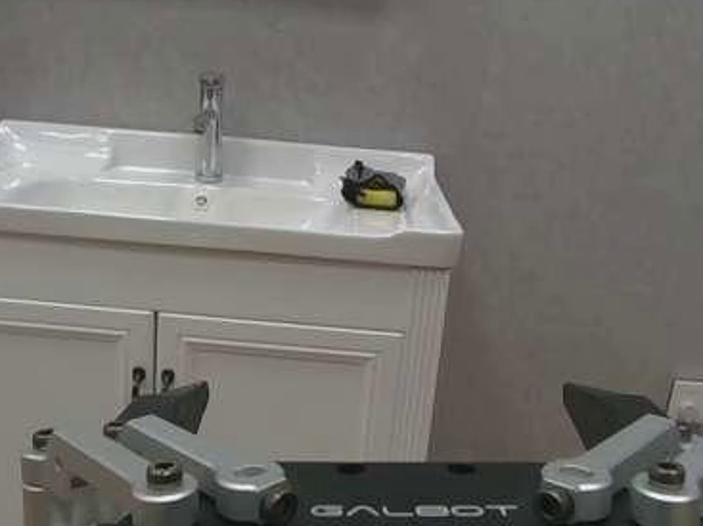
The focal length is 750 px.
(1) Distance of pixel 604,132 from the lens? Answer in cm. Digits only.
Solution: 121.4
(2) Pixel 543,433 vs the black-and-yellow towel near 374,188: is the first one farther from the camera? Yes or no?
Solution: Yes.
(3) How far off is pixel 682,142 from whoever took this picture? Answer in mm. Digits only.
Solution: 1213
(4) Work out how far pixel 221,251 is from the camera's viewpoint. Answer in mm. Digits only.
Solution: 883
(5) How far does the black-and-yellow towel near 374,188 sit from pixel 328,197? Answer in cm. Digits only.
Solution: 10.8
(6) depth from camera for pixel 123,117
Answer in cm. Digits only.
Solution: 123.5
